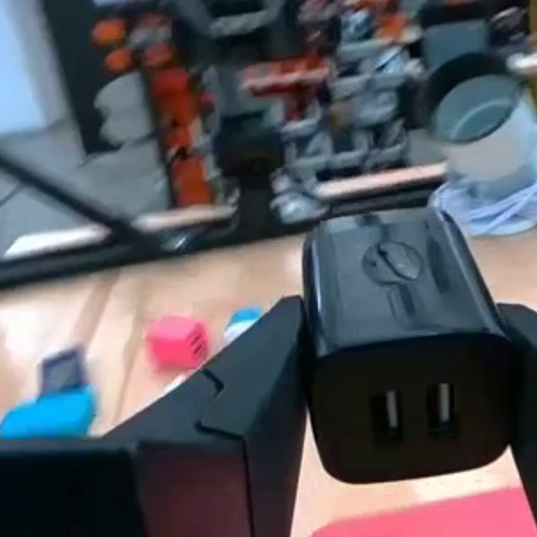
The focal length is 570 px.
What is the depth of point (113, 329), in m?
0.547
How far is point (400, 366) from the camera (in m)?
0.086
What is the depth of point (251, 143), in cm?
66.2
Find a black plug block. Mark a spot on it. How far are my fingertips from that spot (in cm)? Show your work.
Where the fingertips would meet: pixel (398, 320), depth ≈ 10.9 cm
Black plug block: pixel (398, 350), depth ≈ 8.5 cm
Ahead = object depth - fingertip depth = 8.5 - 10.9 = -2.4 cm
Right of the fingertips ≈ -0.2 cm
Down from the fingertips ≈ 0.0 cm
Total distance = sqrt(ahead^2 + right^2 + down^2) = sqrt((-2.4)^2 + (-0.2)^2 + 0.0^2) = 2.4 cm
